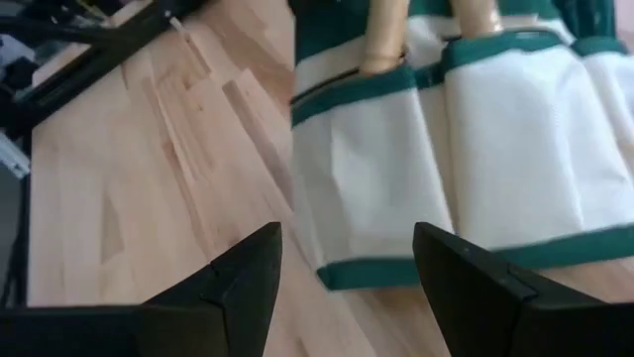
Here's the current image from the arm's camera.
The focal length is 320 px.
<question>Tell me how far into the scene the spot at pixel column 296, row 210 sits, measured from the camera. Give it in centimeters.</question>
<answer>19.5 centimeters</answer>
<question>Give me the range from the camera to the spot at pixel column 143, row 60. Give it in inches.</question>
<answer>20.7 inches</answer>
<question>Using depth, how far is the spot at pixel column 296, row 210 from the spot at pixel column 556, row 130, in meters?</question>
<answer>0.137 meters</answer>
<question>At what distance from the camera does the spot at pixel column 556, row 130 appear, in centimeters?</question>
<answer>14.1 centimeters</answer>
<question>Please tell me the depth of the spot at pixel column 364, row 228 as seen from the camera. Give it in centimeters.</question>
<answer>16.5 centimeters</answer>
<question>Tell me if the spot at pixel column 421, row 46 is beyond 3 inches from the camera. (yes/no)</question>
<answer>yes</answer>
